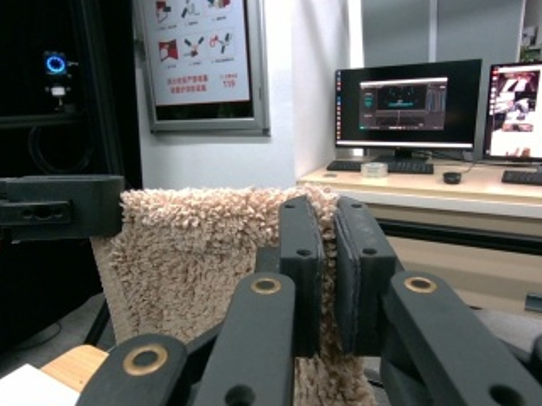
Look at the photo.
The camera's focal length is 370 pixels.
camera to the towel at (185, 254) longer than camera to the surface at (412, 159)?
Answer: no
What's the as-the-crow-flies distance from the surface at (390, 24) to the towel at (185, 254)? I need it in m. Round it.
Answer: 1.9 meters
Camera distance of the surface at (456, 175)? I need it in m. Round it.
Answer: 1.3 meters
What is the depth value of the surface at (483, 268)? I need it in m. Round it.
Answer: 1.2 meters
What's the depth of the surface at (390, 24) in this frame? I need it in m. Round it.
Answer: 1.7 meters
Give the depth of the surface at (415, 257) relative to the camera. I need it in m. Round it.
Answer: 1.3 meters
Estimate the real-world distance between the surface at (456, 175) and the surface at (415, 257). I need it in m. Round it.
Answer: 0.3 meters
